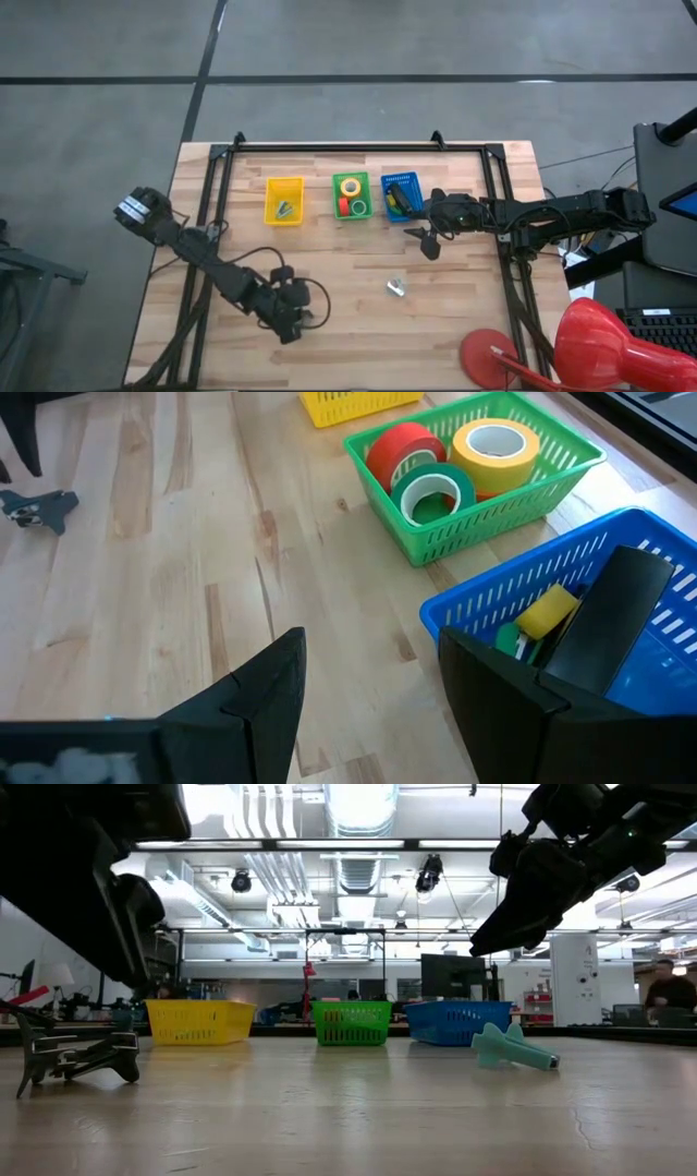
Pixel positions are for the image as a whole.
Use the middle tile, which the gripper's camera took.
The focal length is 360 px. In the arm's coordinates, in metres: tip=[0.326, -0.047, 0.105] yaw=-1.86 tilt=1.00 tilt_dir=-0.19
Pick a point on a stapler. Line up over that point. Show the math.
Stapler: at (621, 611)
Spot straight below the gripper: (394, 738)
Gap right in the picture ~ 0.115 m
Gap up in the picture ~ 0.042 m
Picture right, in the arm's axes = (cos(yaw), sin(yaw)) = (cos(-1.86), sin(-1.86)) = (-0.285, -0.958)
Picture up, in the arm's axes = (-sin(yaw), cos(yaw)) = (0.958, -0.285)
Move = gap right * picture right + gap up * picture up = 0.115 * (-0.285, -0.958) + 0.042 * (0.958, -0.285) = (0.007, -0.122) m
Target = tip + move = (0.326, -0.047) + (0.007, -0.122) = (0.333, -0.169) m
Length of the move = sqrt(0.007**2 + (-0.122)**2) = 0.122 m
Lined up before the move (within 0.02 m)? 0.122 >= 0.02, so no
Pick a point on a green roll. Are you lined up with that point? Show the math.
Green roll: at (432, 495)
Spot straight below the gripper: (394, 738)
Gap right in the picture ~ 0.045 m
Gap up in the picture ~ 0.180 m
Picture right, in the arm's axes = (cos(yaw), sin(yaw)) = (cos(-1.86), sin(-1.86)) = (-0.285, -0.958)
Picture up, in the arm's axes = (-sin(yaw), cos(yaw)) = (0.958, -0.285)
Move = gap right * picture right + gap up * picture up = 0.045 * (-0.285, -0.958) + 0.180 * (0.958, -0.285) = (0.160, -0.094) m
Target = tip + move = (0.326, -0.047) + (0.160, -0.094) = (0.486, -0.141) m
Length of the move = sqrt(0.160**2 + (-0.094)**2) = 0.186 m
Lined up (within 0.02 m)? 0.186 >= 0.02, so no
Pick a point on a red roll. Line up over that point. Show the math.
Red roll: at (403, 448)
Spot straight below the gripper: (394, 738)
Gap right in the picture ~ 0.022 m
Gap up in the picture ~ 0.182 m
Picture right, in the arm's axes = (cos(yaw), sin(yaw)) = (cos(-1.86), sin(-1.86)) = (-0.285, -0.958)
Picture up, in the arm's axes = (-sin(yaw), cos(yaw)) = (0.958, -0.285)
Move = gap right * picture right + gap up * picture up = 0.022 * (-0.285, -0.958) + 0.182 * (0.958, -0.285) = (0.168, -0.073) m
Target = tip + move = (0.326, -0.047) + (0.168, -0.073) = (0.494, -0.120) m
Length of the move = sqrt(0.168**2 + (-0.073)**2) = 0.183 m
Lined up before the move (within 0.02 m)? 0.183 >= 0.02, so no
